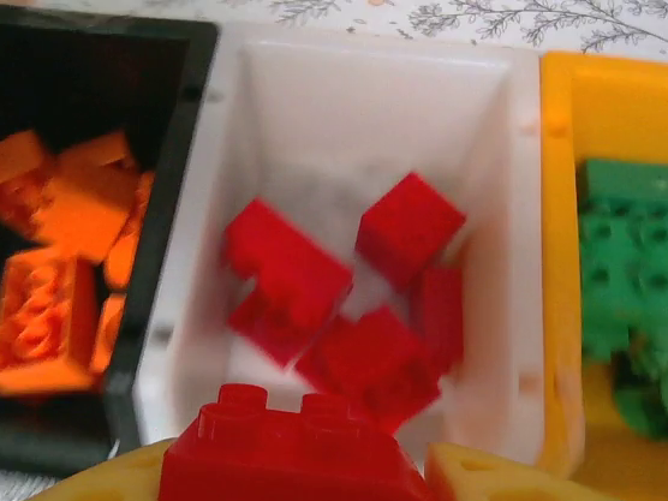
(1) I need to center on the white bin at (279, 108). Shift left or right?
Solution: left
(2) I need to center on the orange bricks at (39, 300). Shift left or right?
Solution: left
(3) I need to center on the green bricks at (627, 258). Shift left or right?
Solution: right
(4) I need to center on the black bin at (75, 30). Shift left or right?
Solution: left
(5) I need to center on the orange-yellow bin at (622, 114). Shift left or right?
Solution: right
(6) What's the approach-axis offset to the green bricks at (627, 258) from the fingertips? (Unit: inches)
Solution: 2.7
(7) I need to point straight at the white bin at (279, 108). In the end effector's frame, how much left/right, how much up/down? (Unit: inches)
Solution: 0.5 left; 2.2 up
